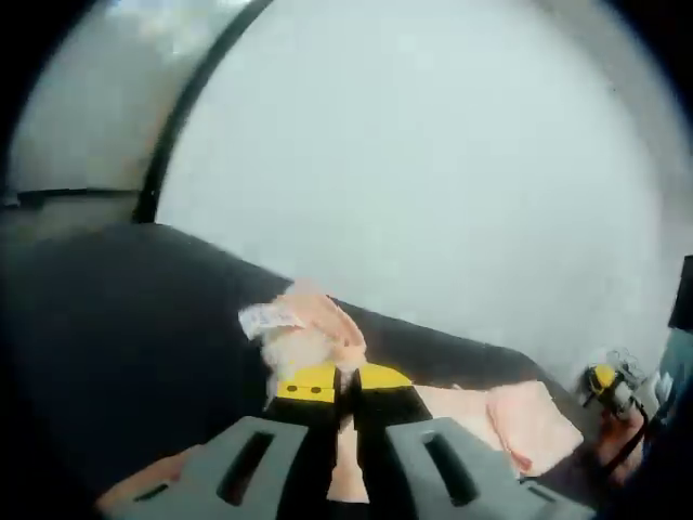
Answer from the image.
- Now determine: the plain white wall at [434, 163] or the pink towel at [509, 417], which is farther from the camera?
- My answer is the plain white wall.
